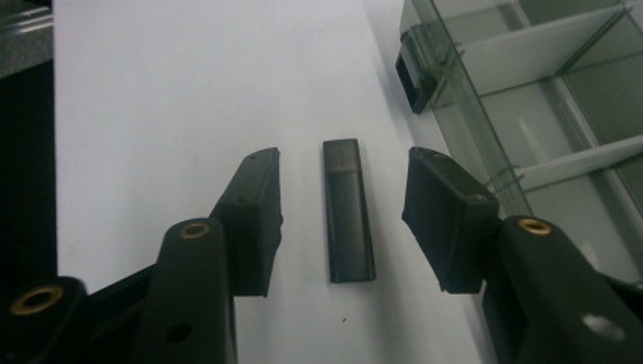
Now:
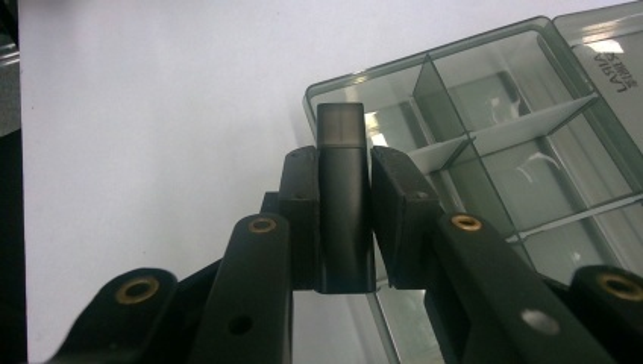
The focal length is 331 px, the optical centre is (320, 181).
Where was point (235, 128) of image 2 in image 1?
[303, 28]
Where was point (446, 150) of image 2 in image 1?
[586, 32]
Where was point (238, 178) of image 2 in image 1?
[308, 81]
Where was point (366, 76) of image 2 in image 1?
out of view
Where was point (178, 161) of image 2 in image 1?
[235, 62]
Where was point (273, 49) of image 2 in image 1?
out of view
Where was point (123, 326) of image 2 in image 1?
on the gripper
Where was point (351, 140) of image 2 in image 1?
moved
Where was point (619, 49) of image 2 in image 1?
out of view
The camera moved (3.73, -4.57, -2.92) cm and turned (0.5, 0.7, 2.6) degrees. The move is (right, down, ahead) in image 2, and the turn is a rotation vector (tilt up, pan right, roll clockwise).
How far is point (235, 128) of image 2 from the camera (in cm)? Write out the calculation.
Same point in image 1: (303, 28)
Lens distortion: small
Without the rotation = (303, 28) rotated by (-0.5, -0.7, -2.6) degrees = (292, 32)
Disparity in y = 32 − 128 = -96 px
Pixels from centre = 32 − 181 = -149 px
Depth = (focal length × move down − pixels from centre × move ahead) ÷ disparity = (331 × (-4.57) − (-149) × (-2.92)) ÷ (-96) = (-1512.67 − 435.08) ÷ (-96) = -1947.75 ÷ (-96) = 20.3 cm
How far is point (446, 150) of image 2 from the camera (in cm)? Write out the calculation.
Same point in image 1: (586, 32)
Lens distortion: small
Without the rotation = (586, 32) rotated by (-0.5, -0.7, -2.6) degrees = (572, 25)
Disparity in x = 572 − 446 = 126 px
Pixels from centre = 572 − 320 = 252 px
Depth = (focal length × move right − pixels from centre × move ahead) ÷ disparity = (331 × 3.73 − 252 × (-2.92)) ÷ 126 = (1234.63 − (-735.84)) ÷ 126 = 1970.47 ÷ 126 = 15.6 cm
